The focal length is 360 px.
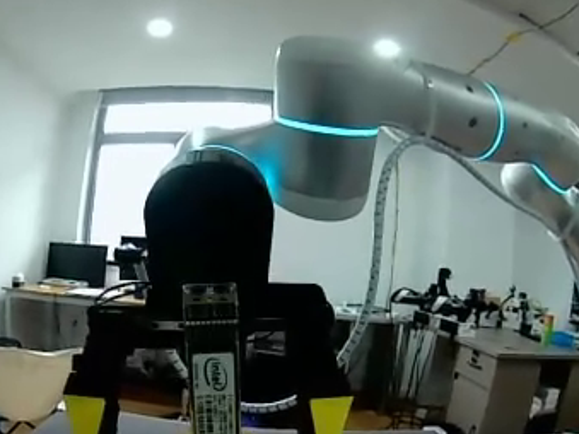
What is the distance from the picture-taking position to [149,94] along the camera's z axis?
10.015ft

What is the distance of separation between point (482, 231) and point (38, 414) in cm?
345.6

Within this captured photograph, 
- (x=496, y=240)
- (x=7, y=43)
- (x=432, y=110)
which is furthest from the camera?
(x=496, y=240)

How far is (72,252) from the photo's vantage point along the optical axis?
2698mm

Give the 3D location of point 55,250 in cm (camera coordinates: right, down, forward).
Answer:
(-204.6, 21.0, 268.9)

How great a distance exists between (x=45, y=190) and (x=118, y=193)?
0.686 meters

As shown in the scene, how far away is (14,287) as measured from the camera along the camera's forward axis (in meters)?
2.051

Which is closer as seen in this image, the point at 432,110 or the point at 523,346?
the point at 432,110

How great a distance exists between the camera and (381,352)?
274.8 cm

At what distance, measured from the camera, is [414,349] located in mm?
2390

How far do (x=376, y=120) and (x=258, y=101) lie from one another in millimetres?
3002

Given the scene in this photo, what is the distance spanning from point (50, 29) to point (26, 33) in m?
0.197

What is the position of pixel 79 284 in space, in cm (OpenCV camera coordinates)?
(-170.3, 49.6, 253.5)

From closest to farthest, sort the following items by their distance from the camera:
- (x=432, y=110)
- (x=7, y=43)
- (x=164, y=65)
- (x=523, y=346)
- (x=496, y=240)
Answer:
1. (x=432, y=110)
2. (x=523, y=346)
3. (x=7, y=43)
4. (x=164, y=65)
5. (x=496, y=240)

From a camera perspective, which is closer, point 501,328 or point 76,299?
point 76,299

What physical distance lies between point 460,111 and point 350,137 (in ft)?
0.426

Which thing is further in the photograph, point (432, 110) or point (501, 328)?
point (501, 328)

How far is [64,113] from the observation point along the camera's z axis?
284.8 cm

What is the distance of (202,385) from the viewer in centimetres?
8.4

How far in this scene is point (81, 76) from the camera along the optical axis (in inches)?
103.55

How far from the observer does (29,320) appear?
227.0cm

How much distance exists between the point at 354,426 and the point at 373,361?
0.639 metres

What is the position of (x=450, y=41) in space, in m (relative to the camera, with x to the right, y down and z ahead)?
(1.122, -1.232, 2.069)
